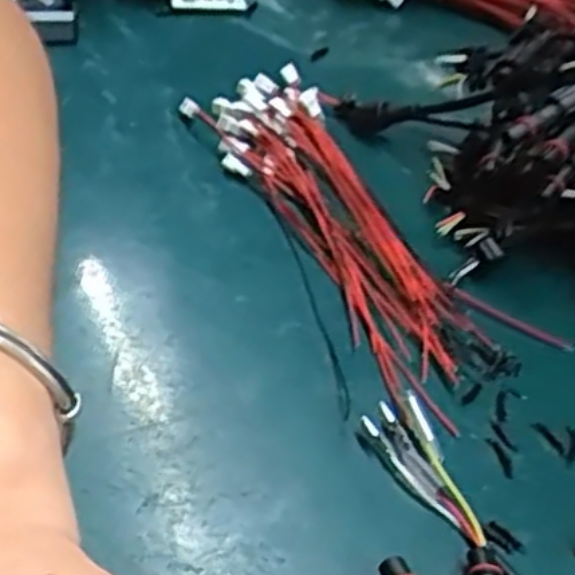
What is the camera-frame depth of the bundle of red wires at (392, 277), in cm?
35.0
